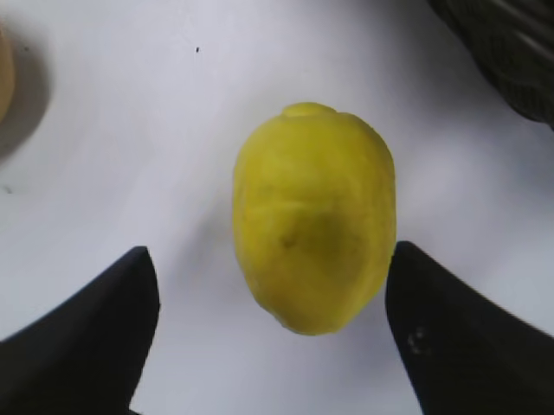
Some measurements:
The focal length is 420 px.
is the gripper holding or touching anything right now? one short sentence The gripper isn't holding anything; its jaws are open.
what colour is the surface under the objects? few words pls White, slightly greyish
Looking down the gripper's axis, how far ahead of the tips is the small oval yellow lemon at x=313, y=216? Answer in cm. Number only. 1.5
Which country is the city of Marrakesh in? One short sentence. Marrakesh is in Morocco.
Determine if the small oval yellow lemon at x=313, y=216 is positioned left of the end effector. no
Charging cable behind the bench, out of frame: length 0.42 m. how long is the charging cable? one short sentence The charging cable is 0.42 m long.
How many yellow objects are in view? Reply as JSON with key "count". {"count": 1}
